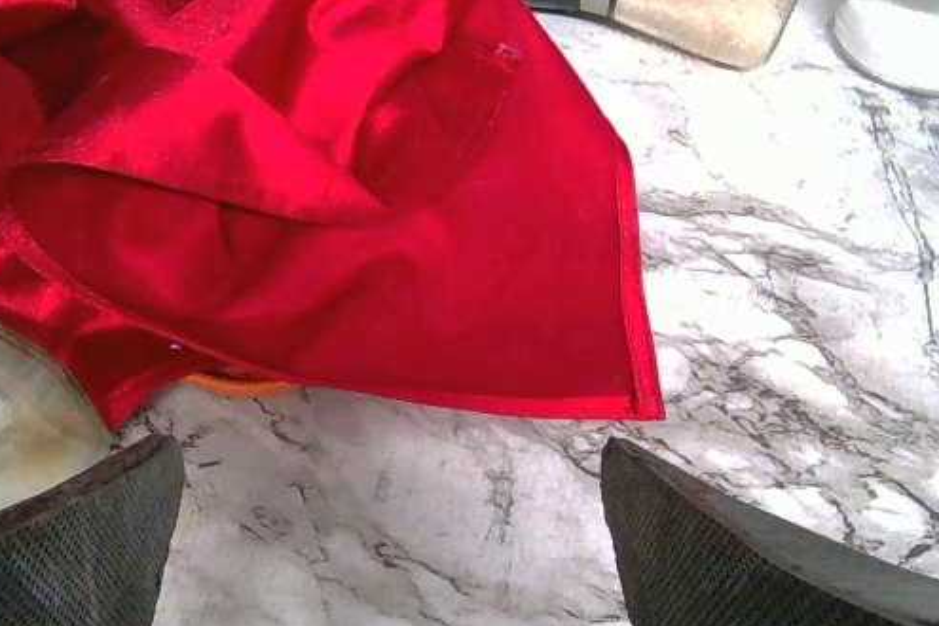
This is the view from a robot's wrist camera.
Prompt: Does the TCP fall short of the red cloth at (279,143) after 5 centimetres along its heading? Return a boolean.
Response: True

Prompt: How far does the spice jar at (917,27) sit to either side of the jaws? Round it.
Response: Right by 25 centimetres.

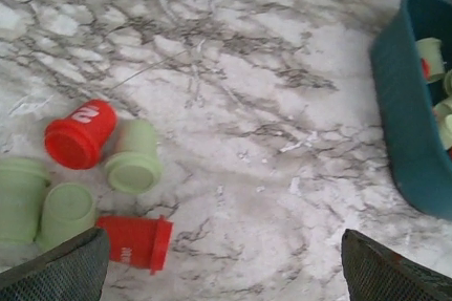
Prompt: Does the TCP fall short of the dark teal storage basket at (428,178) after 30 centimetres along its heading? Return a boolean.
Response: False

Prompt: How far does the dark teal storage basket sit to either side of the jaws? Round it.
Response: Right by 17 centimetres.

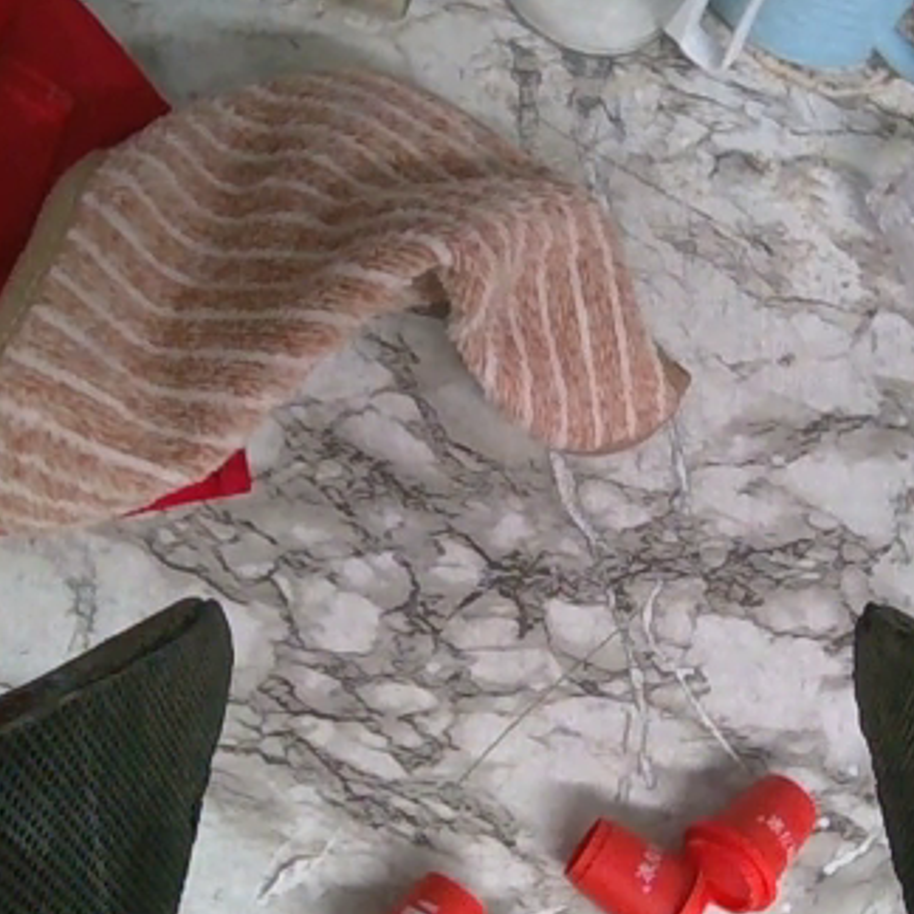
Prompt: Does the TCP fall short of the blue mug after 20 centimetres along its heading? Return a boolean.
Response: True

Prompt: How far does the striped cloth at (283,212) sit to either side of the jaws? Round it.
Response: Left by 8 centimetres.

